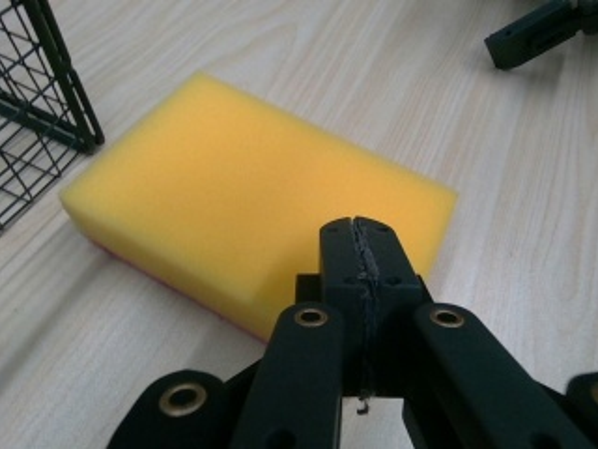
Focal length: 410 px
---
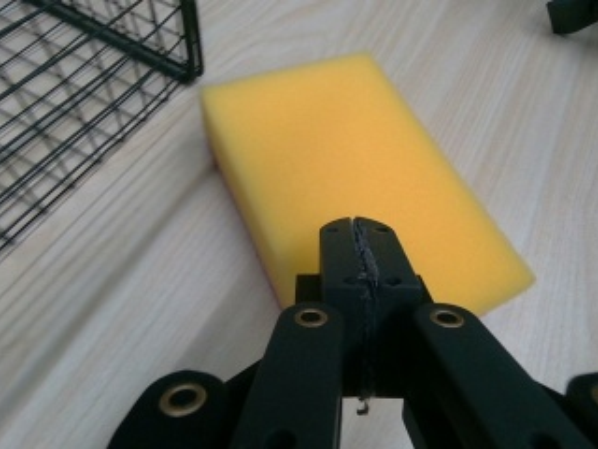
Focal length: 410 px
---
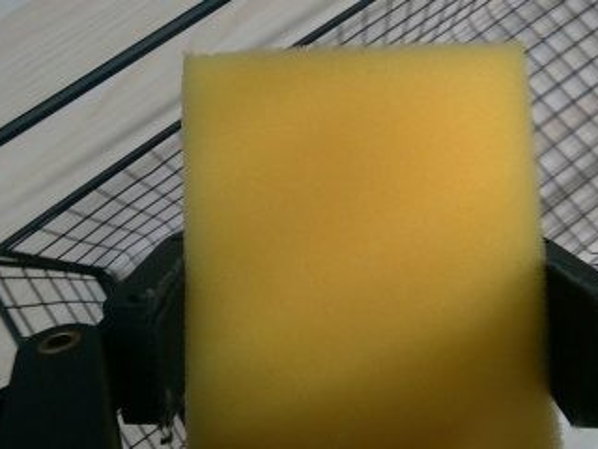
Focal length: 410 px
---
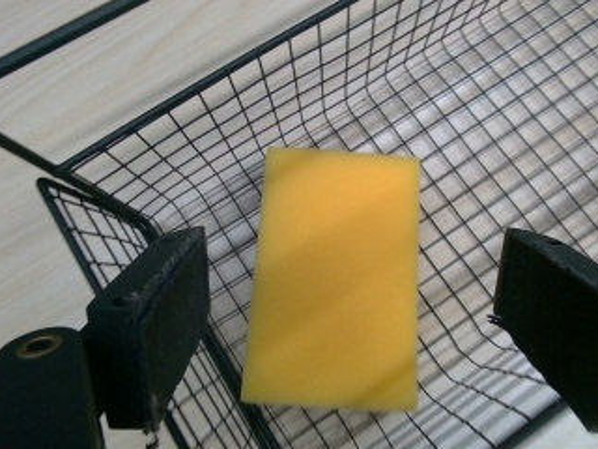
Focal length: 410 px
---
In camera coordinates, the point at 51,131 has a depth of 9.1 inches.
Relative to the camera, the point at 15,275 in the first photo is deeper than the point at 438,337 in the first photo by 2.9 inches.
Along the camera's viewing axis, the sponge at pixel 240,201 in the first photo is 5.0 inches out.
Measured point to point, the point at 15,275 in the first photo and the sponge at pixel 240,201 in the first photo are 3.2 inches apart.
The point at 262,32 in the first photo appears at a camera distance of 8.6 inches.
